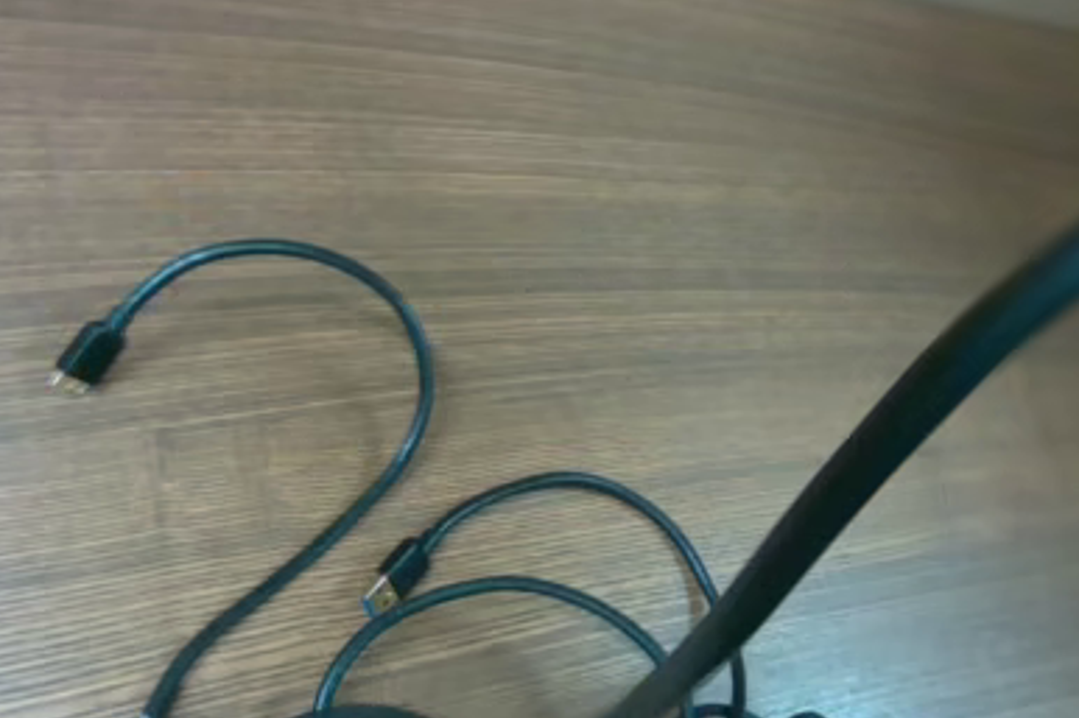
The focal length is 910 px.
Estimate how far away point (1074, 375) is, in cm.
56.1
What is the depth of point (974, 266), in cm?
55.8
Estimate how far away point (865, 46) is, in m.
0.59
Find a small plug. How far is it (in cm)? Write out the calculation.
Position in the image: (93, 350)
Endpoints: (63, 391), (108, 330)
Size in the image = √((108 - 63)² + (391 - 330)²) = 76 px
True size ≈ 2.7 cm
Depth = focal length × true size / size in the image = 910 × 2.7 / 76 = 32.3 cm
